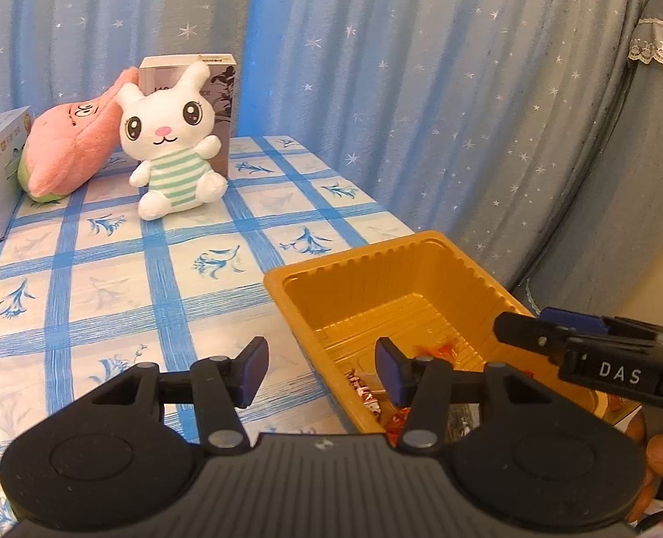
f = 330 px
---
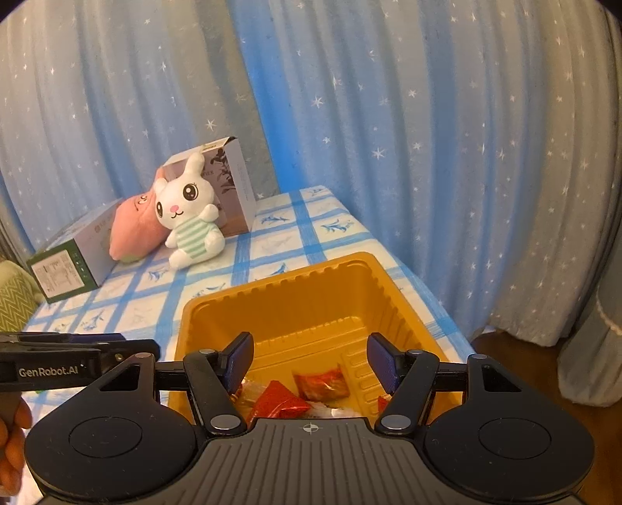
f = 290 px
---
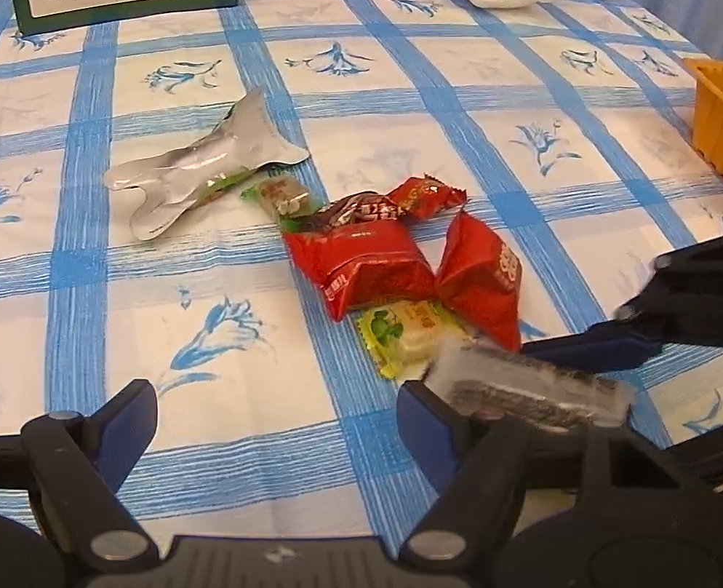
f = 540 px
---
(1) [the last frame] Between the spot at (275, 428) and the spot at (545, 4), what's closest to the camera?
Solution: The spot at (275, 428).
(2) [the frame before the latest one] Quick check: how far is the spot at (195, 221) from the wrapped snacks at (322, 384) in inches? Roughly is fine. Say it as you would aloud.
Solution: Fourteen inches.
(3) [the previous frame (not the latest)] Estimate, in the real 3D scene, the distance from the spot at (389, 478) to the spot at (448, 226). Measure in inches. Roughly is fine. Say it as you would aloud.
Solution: Thirty-three inches.
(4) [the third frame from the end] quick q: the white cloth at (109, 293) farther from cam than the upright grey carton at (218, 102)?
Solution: No.
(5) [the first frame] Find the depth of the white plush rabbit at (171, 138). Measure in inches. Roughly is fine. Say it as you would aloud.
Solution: Thirteen inches.
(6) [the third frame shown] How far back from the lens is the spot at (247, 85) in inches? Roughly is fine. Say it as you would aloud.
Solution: Thirteen inches.
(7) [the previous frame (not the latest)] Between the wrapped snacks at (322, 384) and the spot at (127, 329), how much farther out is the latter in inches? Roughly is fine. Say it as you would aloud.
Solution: Five inches.
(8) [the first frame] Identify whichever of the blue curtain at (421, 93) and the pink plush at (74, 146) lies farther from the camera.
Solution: The blue curtain.
